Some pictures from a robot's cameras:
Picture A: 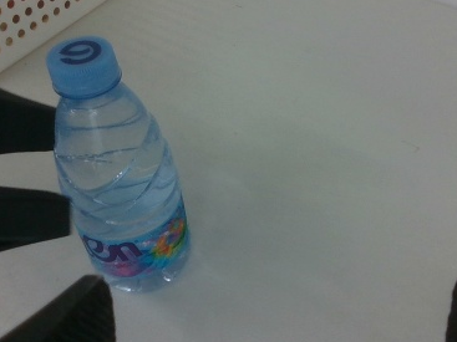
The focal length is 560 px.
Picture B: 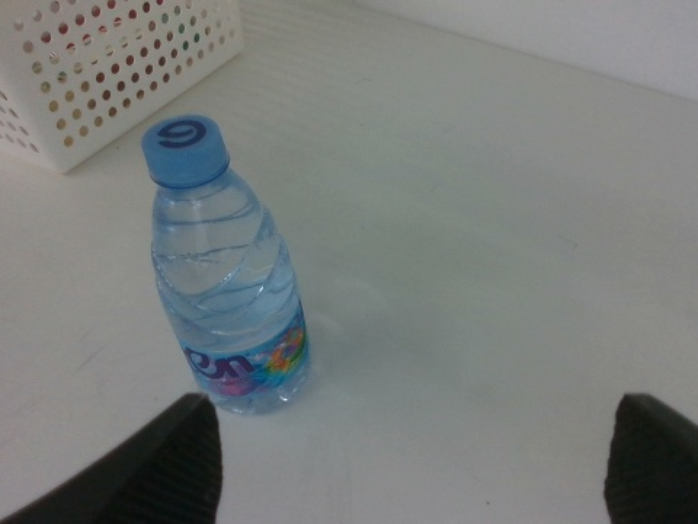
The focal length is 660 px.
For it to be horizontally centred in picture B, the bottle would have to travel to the right.
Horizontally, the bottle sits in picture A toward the left.
